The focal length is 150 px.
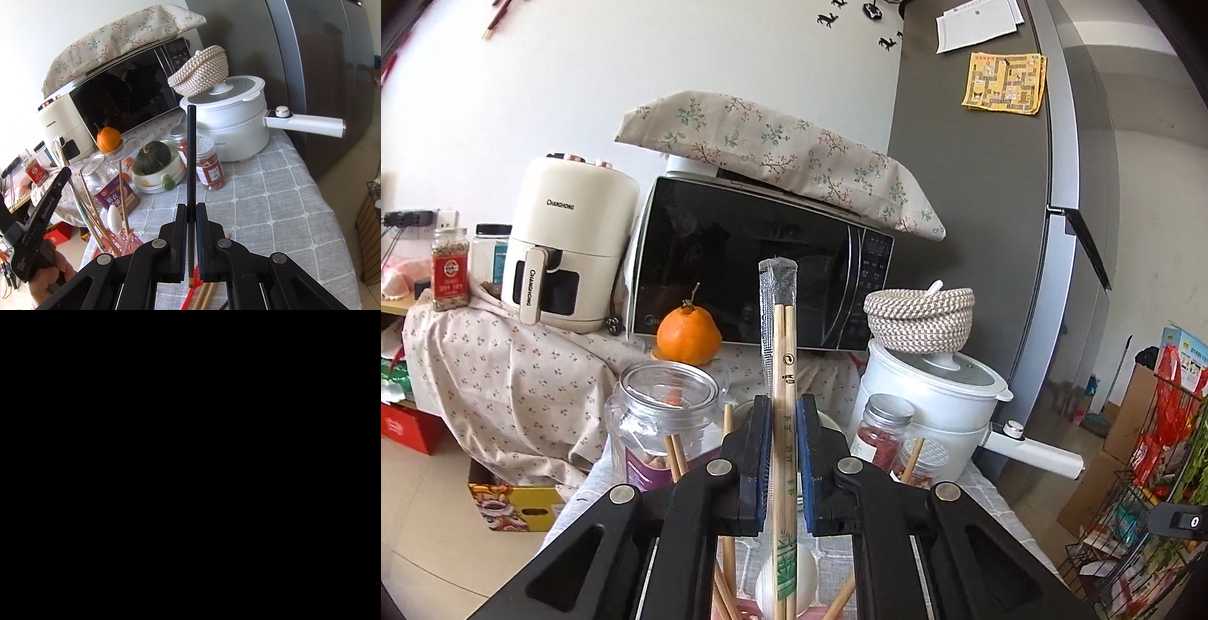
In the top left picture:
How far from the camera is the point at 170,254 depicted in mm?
71

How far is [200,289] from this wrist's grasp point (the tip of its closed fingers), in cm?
21.8

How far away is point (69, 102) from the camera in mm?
566

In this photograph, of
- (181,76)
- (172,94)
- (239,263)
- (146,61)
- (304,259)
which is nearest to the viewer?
(239,263)

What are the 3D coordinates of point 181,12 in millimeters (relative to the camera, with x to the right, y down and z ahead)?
(-31, -491, 427)

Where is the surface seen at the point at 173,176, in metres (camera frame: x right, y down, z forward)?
(-0.046, 0.042, 0.452)

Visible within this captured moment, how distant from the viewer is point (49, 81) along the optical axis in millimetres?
386

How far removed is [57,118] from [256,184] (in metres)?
0.741

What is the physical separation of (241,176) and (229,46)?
1.728ft

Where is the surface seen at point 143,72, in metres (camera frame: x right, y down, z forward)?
(-0.164, -0.303, 0.534)

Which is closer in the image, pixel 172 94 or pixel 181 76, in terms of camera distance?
pixel 181 76

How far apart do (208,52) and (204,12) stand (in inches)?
18.13

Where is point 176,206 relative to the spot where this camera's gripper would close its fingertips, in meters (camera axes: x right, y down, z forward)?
(-0.037, 0.078, 0.294)

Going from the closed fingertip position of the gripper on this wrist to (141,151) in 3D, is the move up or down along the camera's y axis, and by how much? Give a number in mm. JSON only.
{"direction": "up", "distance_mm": 60}

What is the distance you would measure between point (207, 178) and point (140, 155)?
20.2 cm

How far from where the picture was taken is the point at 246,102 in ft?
1.196

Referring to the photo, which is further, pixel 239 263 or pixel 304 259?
pixel 304 259

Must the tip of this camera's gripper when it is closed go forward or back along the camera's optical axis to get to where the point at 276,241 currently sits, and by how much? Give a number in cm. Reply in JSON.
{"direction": "forward", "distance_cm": 13.8}

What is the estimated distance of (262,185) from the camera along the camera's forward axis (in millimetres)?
381

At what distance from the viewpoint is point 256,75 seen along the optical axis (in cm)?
55.1

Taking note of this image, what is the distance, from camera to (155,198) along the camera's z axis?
46.6cm

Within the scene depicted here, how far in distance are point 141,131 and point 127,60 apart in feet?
0.934

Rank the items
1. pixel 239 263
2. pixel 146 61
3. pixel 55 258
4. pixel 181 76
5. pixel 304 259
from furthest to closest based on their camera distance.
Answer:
1. pixel 146 61
2. pixel 181 76
3. pixel 304 259
4. pixel 55 258
5. pixel 239 263

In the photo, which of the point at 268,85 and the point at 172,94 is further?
the point at 172,94

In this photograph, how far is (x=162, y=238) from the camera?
84mm

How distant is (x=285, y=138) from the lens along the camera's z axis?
0.479 meters

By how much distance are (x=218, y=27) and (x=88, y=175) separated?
716 mm
